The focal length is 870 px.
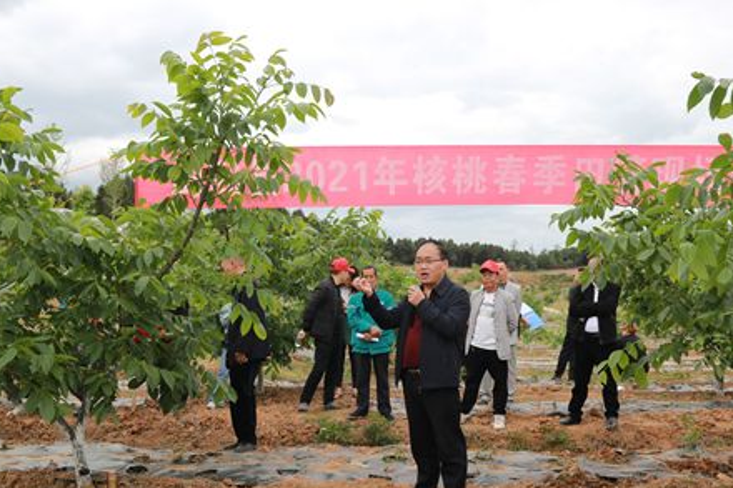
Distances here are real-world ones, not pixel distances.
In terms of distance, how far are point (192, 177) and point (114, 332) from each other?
112cm

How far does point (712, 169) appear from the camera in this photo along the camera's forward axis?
3980 millimetres

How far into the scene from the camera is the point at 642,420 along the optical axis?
9.26 meters

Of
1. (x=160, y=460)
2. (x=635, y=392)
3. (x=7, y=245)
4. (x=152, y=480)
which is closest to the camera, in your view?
(x=7, y=245)

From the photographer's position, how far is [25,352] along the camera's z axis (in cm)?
493

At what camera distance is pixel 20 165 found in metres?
5.08

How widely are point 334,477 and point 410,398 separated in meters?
1.43

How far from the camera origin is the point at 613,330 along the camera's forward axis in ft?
27.1

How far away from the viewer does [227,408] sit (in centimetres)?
1003

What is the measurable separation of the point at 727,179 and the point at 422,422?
2.55 metres

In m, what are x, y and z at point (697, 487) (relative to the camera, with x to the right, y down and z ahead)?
(2.25, 1.65, 5.83)

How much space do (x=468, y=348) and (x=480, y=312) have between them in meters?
0.40

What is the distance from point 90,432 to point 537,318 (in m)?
6.12

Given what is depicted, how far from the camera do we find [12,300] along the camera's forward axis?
5.40 meters

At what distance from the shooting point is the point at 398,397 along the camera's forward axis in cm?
1189

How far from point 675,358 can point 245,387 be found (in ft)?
12.0

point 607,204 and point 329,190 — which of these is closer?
point 607,204

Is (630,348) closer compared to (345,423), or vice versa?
(630,348)

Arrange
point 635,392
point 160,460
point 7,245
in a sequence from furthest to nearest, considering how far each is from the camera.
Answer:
point 635,392
point 160,460
point 7,245

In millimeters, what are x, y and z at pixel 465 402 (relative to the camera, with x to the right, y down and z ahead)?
(1008, 1610, 8756)

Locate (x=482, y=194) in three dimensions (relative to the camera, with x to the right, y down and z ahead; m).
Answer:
(1.94, -0.84, 14.58)

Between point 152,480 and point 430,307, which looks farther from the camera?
point 152,480

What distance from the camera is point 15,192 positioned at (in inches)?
184
